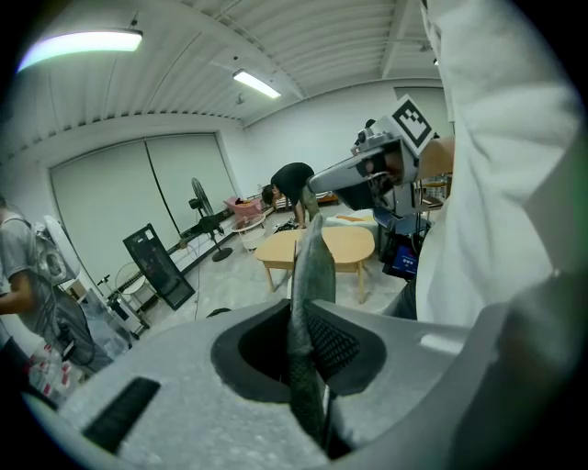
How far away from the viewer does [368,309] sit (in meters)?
0.911

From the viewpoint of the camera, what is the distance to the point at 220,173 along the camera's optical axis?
3.220m

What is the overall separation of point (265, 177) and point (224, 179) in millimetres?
1295

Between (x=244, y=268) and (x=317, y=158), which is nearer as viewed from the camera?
(x=244, y=268)

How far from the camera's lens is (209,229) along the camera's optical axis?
255.7 centimetres

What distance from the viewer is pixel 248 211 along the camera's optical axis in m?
2.991

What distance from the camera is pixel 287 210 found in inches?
153.42

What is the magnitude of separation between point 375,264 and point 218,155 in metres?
4.085

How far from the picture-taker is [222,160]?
3.242 m

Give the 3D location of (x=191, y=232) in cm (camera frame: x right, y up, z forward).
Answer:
(-215.2, -4.2, 252.7)

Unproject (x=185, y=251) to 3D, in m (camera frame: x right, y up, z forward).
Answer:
(-2.042, -0.401, 2.196)

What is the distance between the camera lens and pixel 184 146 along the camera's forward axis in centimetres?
227.2

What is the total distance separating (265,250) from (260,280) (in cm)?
54.9

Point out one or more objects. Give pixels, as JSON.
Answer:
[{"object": "thin grey sheet", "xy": [310, 275]}]

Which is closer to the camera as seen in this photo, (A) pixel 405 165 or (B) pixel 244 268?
(A) pixel 405 165

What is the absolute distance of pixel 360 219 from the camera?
5.211 ft

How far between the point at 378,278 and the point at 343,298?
1.288 feet

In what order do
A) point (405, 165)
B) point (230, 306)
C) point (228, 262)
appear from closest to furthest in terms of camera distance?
point (405, 165)
point (230, 306)
point (228, 262)
